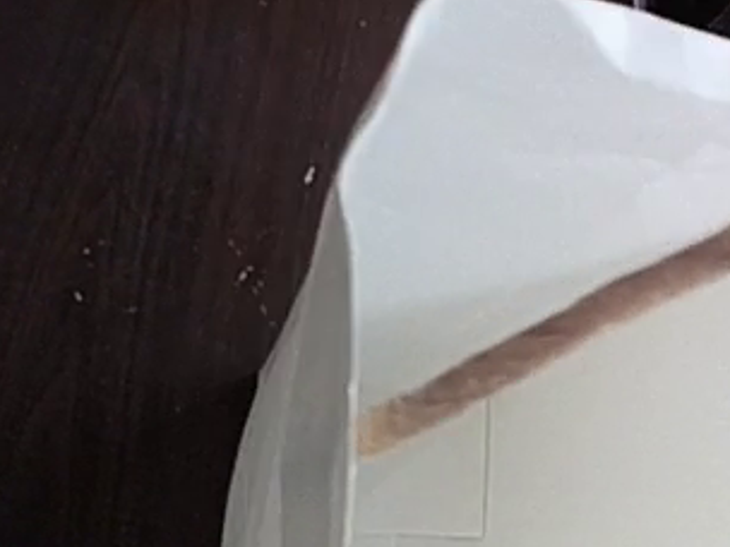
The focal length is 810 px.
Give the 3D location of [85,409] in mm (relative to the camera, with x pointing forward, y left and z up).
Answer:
(329, 120, -58)

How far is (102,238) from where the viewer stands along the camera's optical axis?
0.355m

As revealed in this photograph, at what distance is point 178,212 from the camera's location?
0.369m

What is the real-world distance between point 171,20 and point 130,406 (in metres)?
0.203

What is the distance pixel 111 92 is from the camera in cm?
38.1

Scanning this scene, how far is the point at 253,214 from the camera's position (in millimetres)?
378

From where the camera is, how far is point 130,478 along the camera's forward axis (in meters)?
0.324

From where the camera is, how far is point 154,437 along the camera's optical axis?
333 mm

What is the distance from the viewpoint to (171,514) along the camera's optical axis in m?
0.324

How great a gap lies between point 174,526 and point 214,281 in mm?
111

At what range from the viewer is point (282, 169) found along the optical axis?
1.276 feet

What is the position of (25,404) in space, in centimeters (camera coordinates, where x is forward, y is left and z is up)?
(32.3, 14.6, -5.5)

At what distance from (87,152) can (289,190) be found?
9.9cm

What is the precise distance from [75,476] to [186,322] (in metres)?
0.084

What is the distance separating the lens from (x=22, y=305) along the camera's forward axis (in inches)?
13.24

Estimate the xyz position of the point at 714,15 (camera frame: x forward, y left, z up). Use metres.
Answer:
(0.481, -0.229, 0.170)

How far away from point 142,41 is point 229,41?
4.5 cm

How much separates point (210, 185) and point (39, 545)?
0.182m
